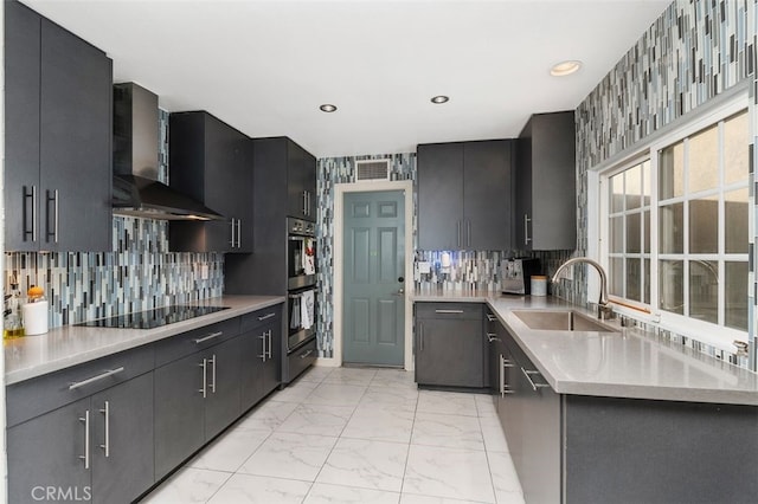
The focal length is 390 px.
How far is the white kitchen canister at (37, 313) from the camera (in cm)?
185.1
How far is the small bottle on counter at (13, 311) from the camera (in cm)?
178.9
